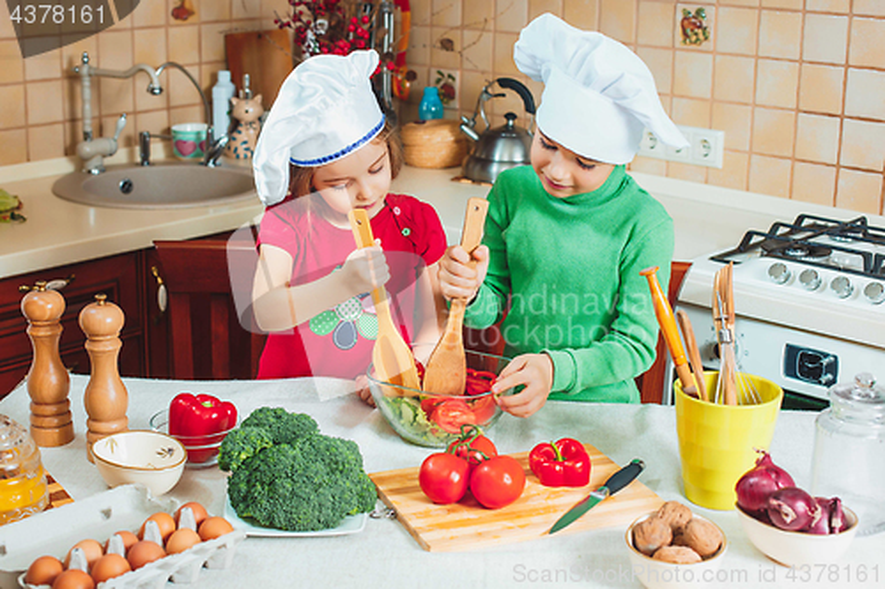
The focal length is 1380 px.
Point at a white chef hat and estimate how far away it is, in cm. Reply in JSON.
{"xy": [592, 91], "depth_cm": 194.6}
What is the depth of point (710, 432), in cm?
174.9
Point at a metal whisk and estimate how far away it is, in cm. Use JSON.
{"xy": [724, 326], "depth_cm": 175.3}
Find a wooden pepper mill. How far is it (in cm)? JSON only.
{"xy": [103, 372], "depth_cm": 185.7}
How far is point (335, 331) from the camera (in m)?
2.213
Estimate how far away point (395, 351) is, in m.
1.893
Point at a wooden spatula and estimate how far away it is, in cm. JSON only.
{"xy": [454, 335], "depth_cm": 189.6}
